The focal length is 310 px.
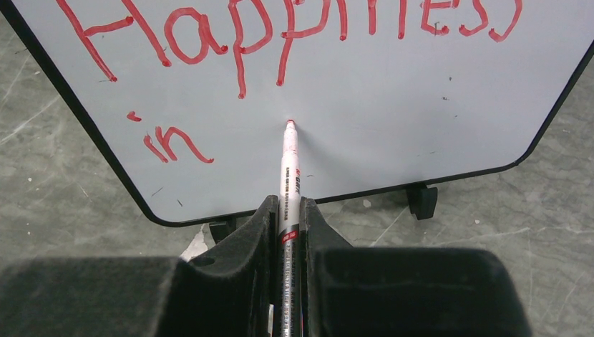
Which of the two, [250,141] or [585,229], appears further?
[585,229]

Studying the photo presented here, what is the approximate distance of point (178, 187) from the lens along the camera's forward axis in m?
0.21

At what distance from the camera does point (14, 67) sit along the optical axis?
0.944 feet

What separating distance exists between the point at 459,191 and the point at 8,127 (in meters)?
0.40

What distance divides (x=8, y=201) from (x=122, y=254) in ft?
0.35

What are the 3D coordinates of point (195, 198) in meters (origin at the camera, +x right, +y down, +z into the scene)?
(-0.072, 0.021, 0.221)

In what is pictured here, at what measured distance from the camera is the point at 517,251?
0.26m

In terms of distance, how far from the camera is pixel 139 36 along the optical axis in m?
0.14

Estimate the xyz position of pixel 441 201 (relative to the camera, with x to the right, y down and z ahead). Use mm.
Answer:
(126, 28, 266)

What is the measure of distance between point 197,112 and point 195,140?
2.0 cm

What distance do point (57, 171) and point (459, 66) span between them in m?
0.32

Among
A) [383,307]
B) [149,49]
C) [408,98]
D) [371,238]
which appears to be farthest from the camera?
[371,238]

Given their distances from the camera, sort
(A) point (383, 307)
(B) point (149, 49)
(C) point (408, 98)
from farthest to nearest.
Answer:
(C) point (408, 98) → (B) point (149, 49) → (A) point (383, 307)

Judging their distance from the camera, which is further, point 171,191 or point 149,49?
point 171,191

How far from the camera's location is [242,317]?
6.7 cm

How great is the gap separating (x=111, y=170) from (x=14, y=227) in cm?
8.6

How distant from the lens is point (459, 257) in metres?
0.04

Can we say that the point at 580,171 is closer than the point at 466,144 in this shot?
No

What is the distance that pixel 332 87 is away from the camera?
17.3 centimetres

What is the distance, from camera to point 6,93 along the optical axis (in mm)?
282

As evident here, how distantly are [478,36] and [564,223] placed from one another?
21.0cm

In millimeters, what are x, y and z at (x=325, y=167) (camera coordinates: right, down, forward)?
(20, -1, 216)

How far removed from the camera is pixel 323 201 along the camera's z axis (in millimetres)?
242
